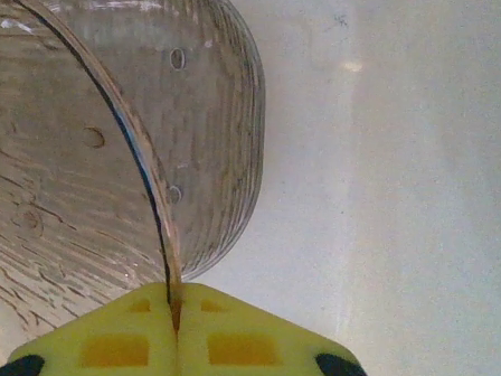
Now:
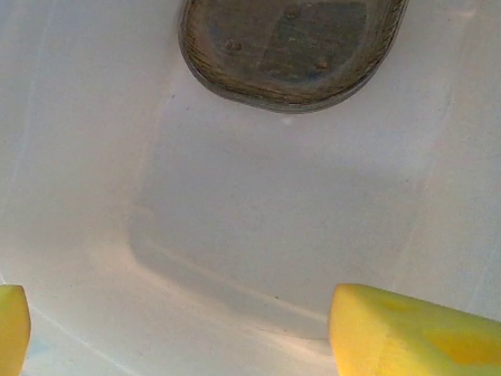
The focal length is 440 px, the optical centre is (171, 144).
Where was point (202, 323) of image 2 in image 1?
out of view
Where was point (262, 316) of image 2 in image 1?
out of view
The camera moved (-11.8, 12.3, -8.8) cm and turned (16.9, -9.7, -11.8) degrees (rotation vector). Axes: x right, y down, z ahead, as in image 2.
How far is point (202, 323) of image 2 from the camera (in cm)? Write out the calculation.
Same point in image 1: out of view, so can't triangulate
Estimated depth ≈ 30.2 cm
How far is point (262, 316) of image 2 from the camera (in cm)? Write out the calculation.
Same point in image 1: out of view, so can't triangulate
Estimated depth ≈ 28.9 cm
